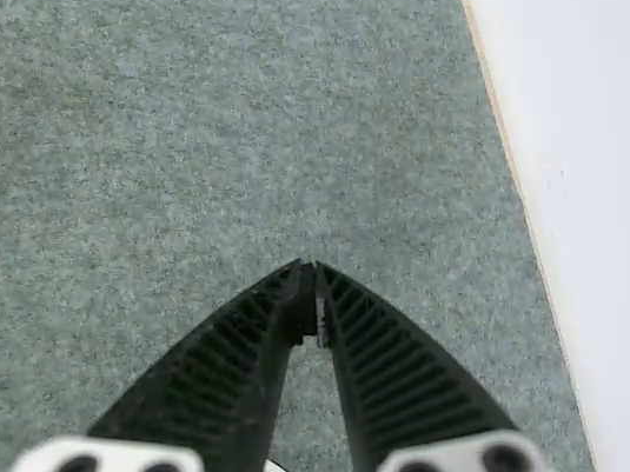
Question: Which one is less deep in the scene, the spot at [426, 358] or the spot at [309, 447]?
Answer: Between the spot at [426, 358] and the spot at [309, 447], the one more in the foreground is the spot at [426, 358].

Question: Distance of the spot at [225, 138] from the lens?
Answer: The camera is separated from the spot at [225, 138] by 0.358 metres.

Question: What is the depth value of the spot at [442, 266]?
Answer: The distance between the lens and the spot at [442, 266] is 0.403 metres.

